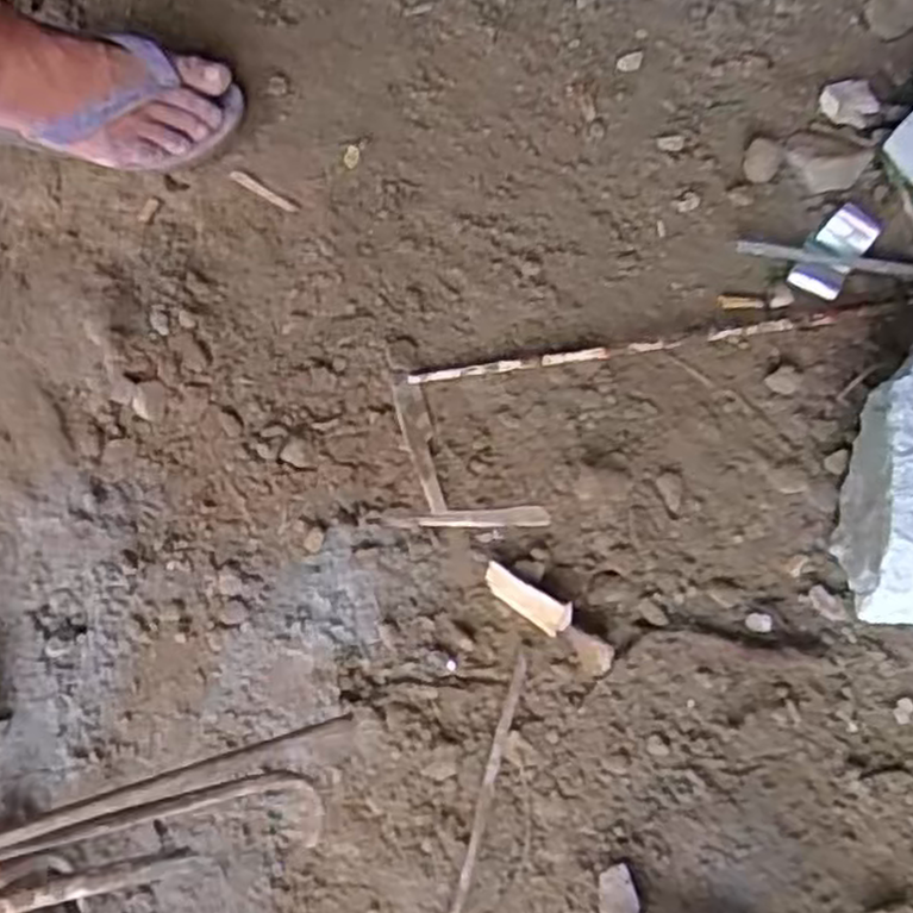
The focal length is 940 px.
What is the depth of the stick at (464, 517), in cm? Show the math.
Endpoints: (379, 520), (551, 516)
True size ≈ 12.5 cm
Apparent size = sqrt((551 - 379)^2 + (520 - 516)^2) = 172 px
Distance from the camera = focal length * true size / apparent size = 940 * 12.5 / 172 = 68.3 cm
